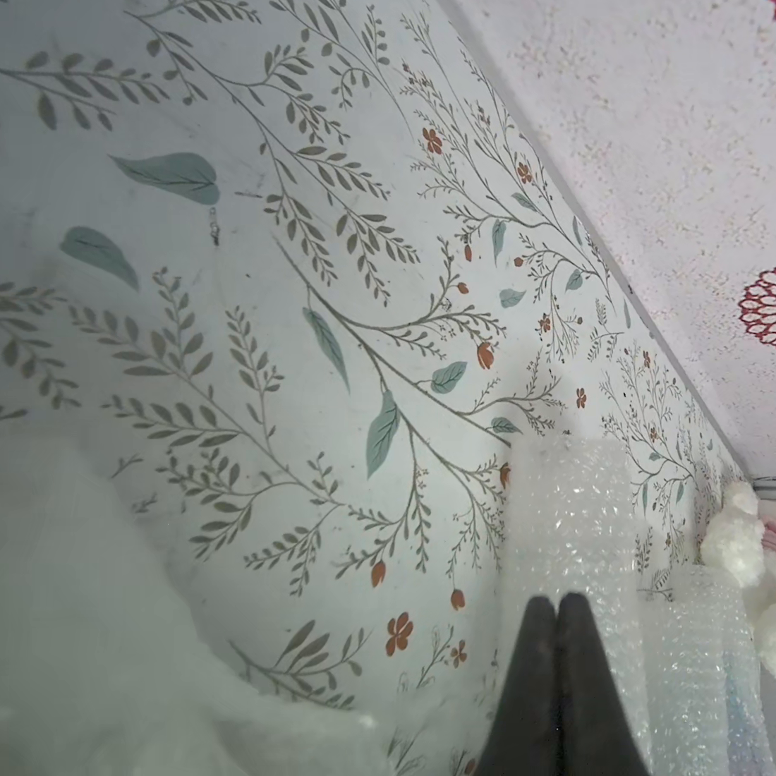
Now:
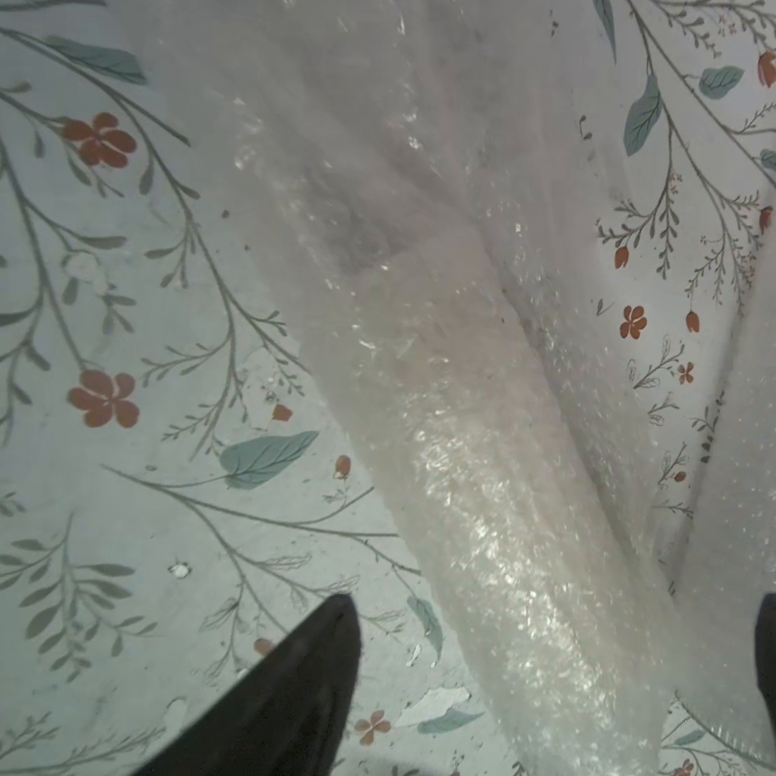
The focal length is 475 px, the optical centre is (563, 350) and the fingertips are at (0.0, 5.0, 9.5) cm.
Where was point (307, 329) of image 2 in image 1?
out of view
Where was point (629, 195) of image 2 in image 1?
[378, 509]
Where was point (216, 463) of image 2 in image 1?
out of view
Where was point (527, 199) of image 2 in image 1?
[263, 564]
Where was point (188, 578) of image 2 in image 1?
out of view
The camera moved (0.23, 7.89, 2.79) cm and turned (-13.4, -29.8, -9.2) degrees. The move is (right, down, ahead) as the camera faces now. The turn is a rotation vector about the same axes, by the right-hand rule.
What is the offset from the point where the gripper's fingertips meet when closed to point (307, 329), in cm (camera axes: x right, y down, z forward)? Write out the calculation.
Same point in image 1: out of view, so can't triangulate
Estimated depth ~ 16.8 cm
Right of the camera = (x - centre x) * depth / focal length = (307 - 563) * 16.8 / 475 = -9.1 cm
Down from the camera = (y - centre y) * depth / focal length = (329 - 350) * 16.8 / 475 = -0.7 cm
Offset = (right, down, depth) - fingertips = (-9.1, -0.7, 16.8) - (0.0, 5.0, 9.5) = (-9.1, -5.7, 7.3) cm
Between the fingers? no
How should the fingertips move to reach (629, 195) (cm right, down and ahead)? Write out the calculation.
Same point in image 1: (378, 509)
Lens distortion: small, but non-square pixels can throw off triangulation
Estimated depth ~ 22.8 cm
Right of the camera ~ 3.2 cm
Down from the camera ~ -7.0 cm
Offset = (right, down, depth) - fingertips = (3.2, -7.0, 22.8) - (0.0, 5.0, 9.5) = (3.2, -12.0, 13.3) cm
Between the fingers? no
